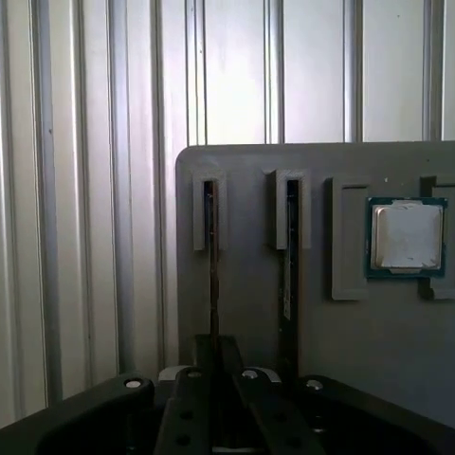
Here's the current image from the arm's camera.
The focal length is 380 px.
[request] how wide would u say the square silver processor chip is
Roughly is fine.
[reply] ~32 mm.
